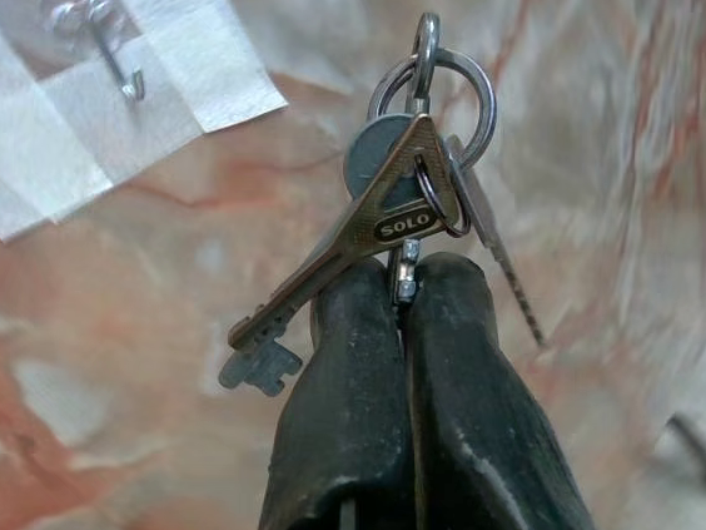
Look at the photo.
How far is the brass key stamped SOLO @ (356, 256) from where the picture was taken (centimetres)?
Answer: From the viewpoint of this photo, the brass key stamped SOLO @ (356, 256) is 9.2 centimetres away.
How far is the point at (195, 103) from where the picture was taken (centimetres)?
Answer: From the viewpoint of this photo, the point at (195, 103) is 17.5 centimetres away.
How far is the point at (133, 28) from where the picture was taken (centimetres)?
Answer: From the viewpoint of this photo, the point at (133, 28) is 15.8 centimetres away.
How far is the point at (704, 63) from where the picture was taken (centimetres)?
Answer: From the viewpoint of this photo, the point at (704, 63) is 50.8 centimetres away.
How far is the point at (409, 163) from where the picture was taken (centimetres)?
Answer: From the viewpoint of this photo, the point at (409, 163) is 9.0 centimetres away.
